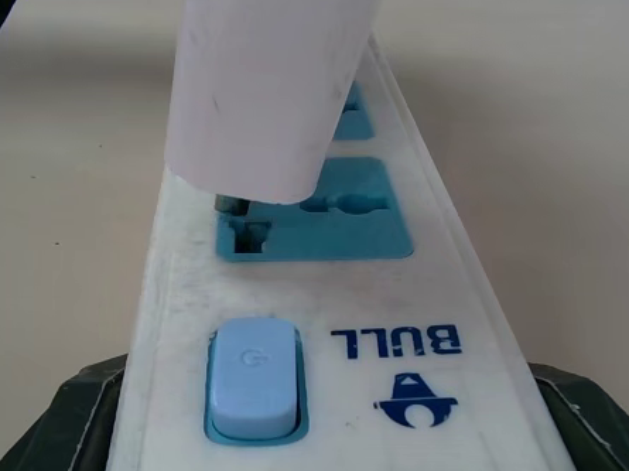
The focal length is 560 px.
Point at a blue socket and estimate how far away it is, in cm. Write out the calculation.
Location: (313, 227)
Edges: (216, 208), (399, 208)
Span in pixels = 399 - 216 = 183 px
True span ~ 3.2 cm
Depth = focal length * true span / span in pixels = 560 * 3.2 / 183 = 9.8 cm
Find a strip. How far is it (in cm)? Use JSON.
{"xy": [320, 347], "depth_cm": 7.5}
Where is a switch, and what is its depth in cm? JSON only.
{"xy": [252, 379], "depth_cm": 6.8}
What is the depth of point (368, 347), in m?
0.075
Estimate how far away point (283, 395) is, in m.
0.067
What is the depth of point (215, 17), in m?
0.067
